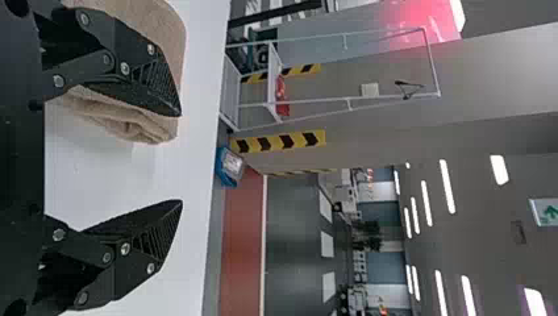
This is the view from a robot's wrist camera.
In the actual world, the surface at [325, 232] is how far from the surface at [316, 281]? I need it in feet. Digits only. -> 5.6
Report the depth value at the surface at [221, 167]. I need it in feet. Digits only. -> 6.9
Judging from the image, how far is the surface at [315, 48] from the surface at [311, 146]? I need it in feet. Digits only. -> 2.9
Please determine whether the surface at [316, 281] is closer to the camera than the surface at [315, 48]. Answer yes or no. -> No
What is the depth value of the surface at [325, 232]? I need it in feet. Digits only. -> 23.5
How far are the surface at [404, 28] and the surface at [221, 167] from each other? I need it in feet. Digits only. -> 5.7
